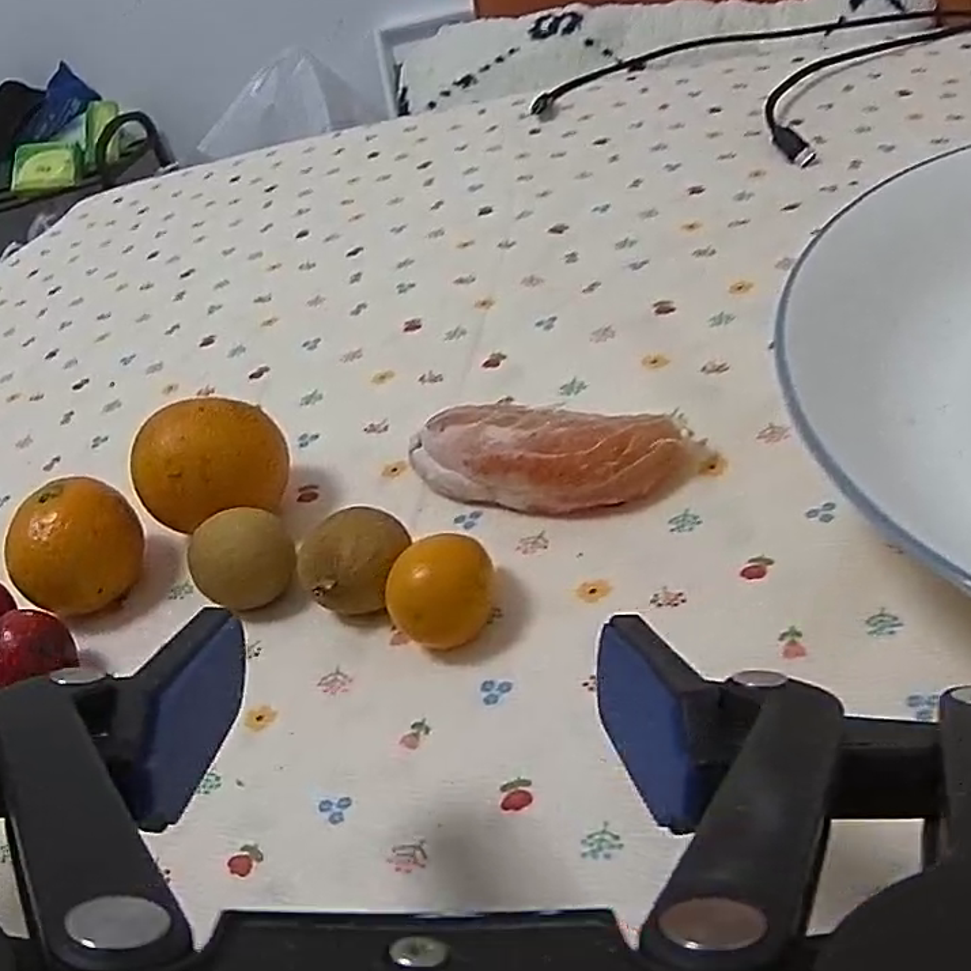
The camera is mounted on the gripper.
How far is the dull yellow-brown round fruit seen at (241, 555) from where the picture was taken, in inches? 9.7 in
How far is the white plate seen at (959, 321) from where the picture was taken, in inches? 9.6 in
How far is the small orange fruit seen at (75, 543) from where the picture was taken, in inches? 10.1 in
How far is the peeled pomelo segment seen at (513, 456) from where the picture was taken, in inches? 9.7 in
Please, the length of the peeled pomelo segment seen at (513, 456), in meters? 0.071 m
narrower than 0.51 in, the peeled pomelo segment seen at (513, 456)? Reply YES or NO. NO
